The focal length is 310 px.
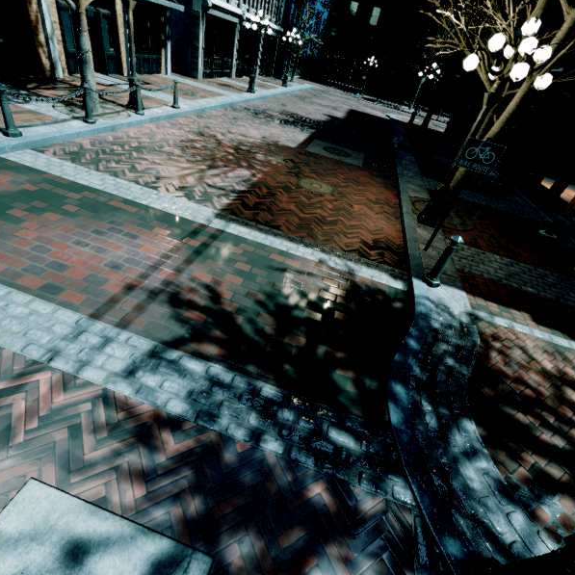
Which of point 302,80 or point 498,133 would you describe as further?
point 302,80

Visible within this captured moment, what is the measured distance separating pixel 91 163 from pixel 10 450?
5.74 m

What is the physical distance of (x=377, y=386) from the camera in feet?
11.0

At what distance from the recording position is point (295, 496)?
2.37m

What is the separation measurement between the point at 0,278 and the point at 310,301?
11.8ft

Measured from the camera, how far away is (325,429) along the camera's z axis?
284 cm

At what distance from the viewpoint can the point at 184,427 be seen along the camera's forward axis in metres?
2.58

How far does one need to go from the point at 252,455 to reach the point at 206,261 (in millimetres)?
2705

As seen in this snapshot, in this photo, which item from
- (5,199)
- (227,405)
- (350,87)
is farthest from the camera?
(350,87)

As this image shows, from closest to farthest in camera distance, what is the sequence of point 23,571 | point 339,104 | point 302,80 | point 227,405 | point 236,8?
point 23,571
point 227,405
point 236,8
point 339,104
point 302,80

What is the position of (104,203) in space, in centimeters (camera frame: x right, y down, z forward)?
(-302, -139, 502)

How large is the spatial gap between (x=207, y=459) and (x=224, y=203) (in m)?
4.71

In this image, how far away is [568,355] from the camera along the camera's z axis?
172 inches

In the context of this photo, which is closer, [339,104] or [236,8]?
[236,8]

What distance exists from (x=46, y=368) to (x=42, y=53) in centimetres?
1287

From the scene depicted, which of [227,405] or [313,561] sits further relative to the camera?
[227,405]

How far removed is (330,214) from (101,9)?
13.4 metres

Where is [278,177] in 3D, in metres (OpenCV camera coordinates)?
(-0.23, -2.82, 7.85)

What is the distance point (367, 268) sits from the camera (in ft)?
17.2

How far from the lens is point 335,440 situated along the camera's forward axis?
2776 millimetres

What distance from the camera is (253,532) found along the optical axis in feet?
7.06

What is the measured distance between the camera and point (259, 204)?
20.8 ft

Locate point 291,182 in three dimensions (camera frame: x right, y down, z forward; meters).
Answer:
(0.09, -2.67, 7.77)
